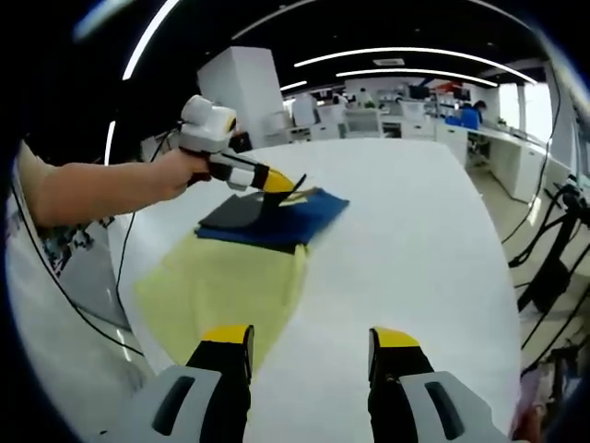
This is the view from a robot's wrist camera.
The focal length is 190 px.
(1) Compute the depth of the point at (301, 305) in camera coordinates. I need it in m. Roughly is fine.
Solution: 0.20 m
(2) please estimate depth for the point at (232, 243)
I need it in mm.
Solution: 335 mm
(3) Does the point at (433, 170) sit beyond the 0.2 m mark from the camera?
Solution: yep
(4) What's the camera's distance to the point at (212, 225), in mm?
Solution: 401 mm
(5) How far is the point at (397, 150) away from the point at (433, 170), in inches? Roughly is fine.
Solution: 10 in
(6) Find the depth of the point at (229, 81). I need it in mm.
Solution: 2444 mm
